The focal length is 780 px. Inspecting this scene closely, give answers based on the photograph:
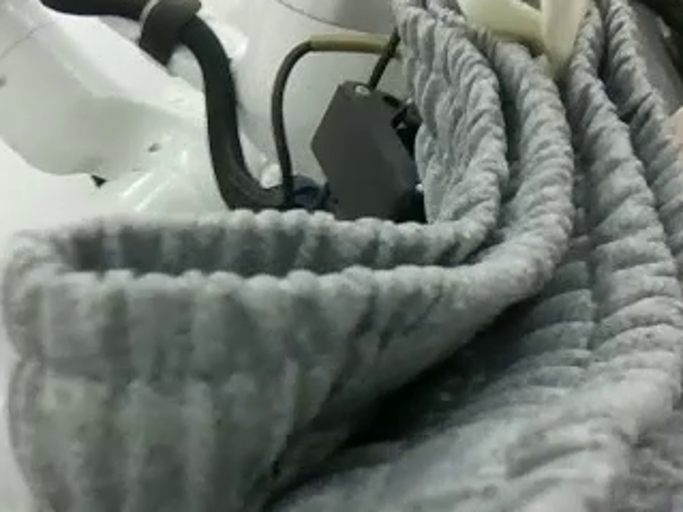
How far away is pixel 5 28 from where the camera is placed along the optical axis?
61.9 centimetres

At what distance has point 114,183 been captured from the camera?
26.38 inches

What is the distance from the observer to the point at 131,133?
675 mm

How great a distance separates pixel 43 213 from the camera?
3.080 meters

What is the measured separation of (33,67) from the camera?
63.4 centimetres

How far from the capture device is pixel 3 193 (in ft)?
9.672

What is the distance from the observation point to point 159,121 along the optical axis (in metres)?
0.673
